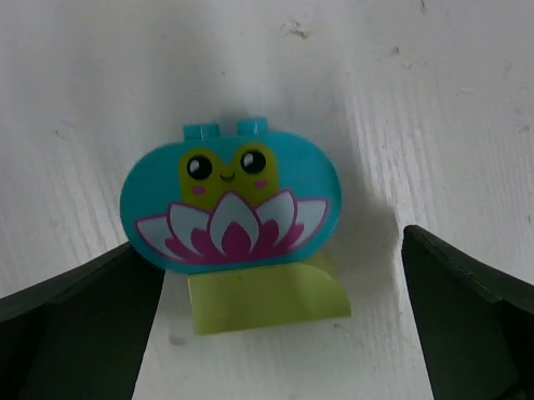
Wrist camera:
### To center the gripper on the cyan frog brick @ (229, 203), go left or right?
Left.

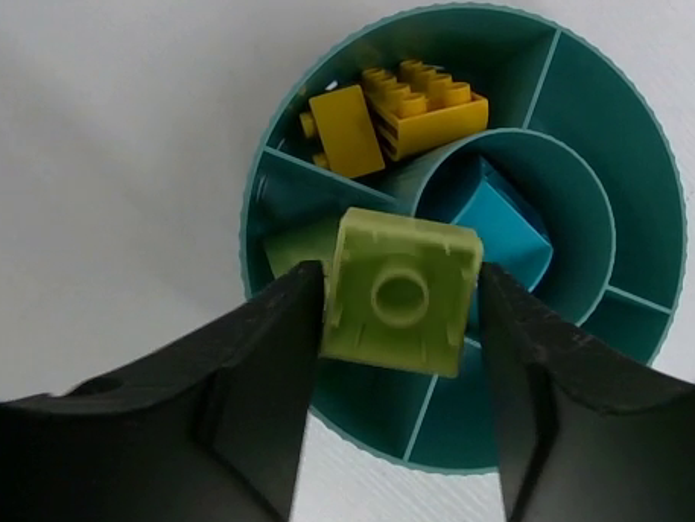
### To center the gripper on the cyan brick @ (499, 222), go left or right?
Right.

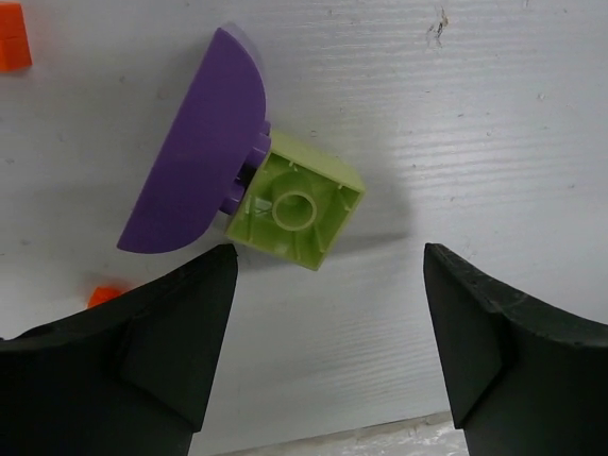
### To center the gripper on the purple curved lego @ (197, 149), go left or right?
Left.

